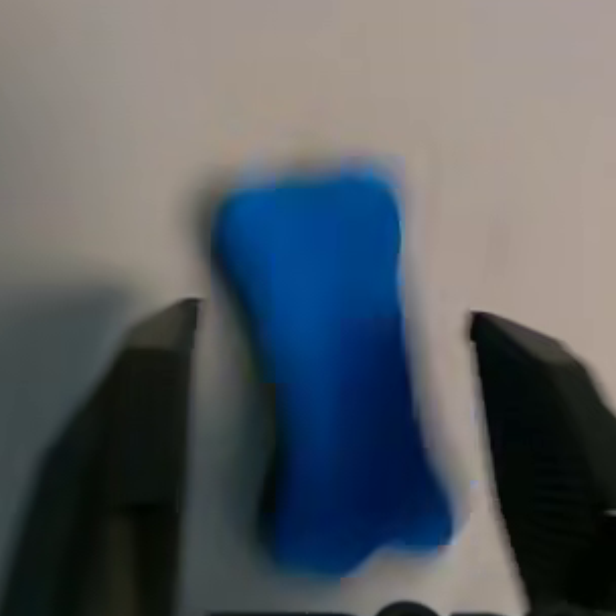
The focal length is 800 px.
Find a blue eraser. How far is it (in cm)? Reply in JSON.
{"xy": [329, 369], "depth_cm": 16.0}
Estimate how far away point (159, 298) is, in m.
0.162
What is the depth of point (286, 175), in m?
0.168
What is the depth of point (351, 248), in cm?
16.3
